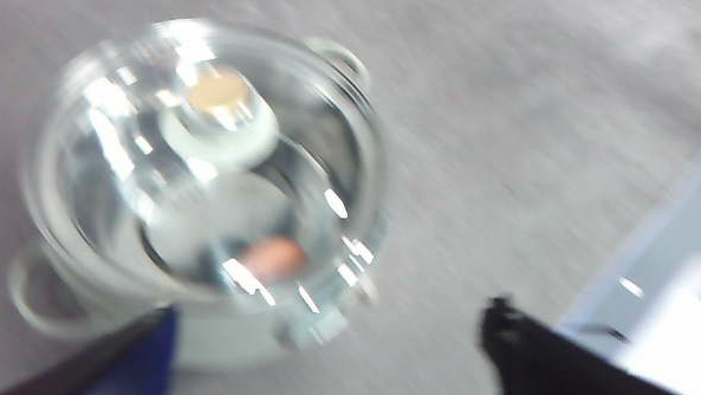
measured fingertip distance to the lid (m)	0.22
